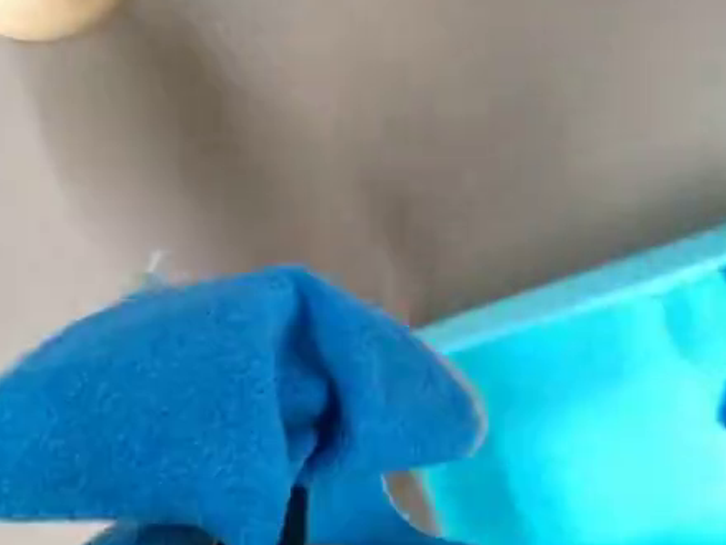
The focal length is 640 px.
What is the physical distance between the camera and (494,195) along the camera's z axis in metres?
0.413

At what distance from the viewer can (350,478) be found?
146 mm

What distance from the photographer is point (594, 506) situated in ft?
1.406

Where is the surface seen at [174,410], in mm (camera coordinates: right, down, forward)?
(-36, 26, 117)

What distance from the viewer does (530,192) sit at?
0.413 m

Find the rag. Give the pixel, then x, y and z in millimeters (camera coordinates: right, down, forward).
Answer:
[220,415], at (-27, 27, 119)

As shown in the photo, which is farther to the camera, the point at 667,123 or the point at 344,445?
the point at 667,123

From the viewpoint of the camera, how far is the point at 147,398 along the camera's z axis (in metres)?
0.117

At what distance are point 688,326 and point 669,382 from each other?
0.038 meters

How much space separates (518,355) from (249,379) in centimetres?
32.3

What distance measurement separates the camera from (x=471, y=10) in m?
0.400

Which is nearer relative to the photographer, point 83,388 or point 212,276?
point 83,388

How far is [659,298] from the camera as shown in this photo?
1.376ft

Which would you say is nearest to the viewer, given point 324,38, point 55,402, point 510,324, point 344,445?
point 55,402

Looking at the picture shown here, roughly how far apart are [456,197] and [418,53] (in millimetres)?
91

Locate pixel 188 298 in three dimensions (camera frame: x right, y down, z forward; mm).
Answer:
(-38, 6, 137)

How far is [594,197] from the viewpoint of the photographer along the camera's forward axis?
1.356 feet

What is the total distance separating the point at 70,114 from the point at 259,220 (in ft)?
0.466
